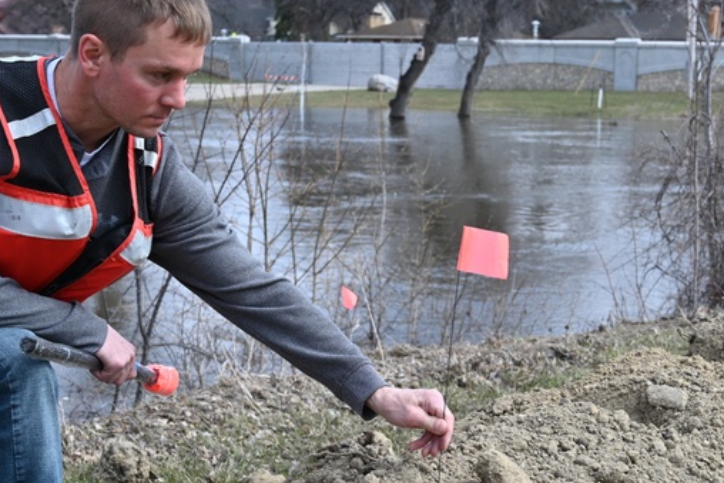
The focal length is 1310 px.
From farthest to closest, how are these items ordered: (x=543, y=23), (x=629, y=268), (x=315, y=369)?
(x=543, y=23)
(x=629, y=268)
(x=315, y=369)

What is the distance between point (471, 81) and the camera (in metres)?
38.2

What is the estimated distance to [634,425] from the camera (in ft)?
13.4

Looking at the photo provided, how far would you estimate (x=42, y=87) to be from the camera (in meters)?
2.84

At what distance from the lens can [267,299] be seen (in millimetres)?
3271

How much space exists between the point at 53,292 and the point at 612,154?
2292cm

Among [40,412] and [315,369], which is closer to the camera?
[40,412]

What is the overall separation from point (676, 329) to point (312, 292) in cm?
230

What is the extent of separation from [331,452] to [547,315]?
260 inches

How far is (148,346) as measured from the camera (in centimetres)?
786

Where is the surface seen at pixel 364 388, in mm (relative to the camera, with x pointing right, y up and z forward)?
(5, -357, 3182)

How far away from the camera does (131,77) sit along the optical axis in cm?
277

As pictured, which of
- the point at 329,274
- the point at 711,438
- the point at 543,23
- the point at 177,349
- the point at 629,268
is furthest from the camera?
the point at 543,23

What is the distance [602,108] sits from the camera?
40.9 metres

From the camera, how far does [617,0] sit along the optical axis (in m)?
52.1

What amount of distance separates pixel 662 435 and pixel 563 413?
0.34 m

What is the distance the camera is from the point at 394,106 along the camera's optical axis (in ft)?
126

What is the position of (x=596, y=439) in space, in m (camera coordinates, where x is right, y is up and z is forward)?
(0.70, -0.59, 3.87)

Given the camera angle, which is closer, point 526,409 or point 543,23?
point 526,409

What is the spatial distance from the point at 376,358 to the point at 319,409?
1.24 metres

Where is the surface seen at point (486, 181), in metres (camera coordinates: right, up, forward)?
(1.95, 0.93, 20.49)

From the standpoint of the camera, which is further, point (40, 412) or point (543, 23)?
point (543, 23)

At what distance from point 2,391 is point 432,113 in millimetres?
37985
